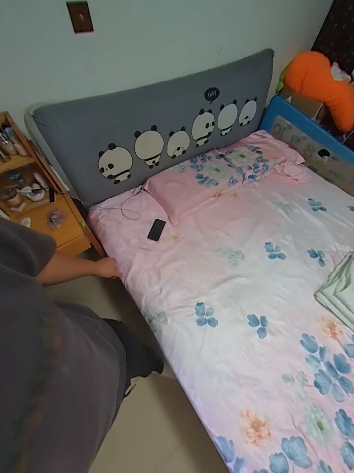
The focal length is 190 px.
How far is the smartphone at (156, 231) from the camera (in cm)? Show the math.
Edges: (160, 219), (152, 240)
True size across the view ~ 15.1 cm
Size in the image = sqrt((160 - 152)**2 + (240 - 219)**2) = 22 px
Depth = focal length * true size / size in the image = 190 * 15.1 / 22 = 130.4 cm
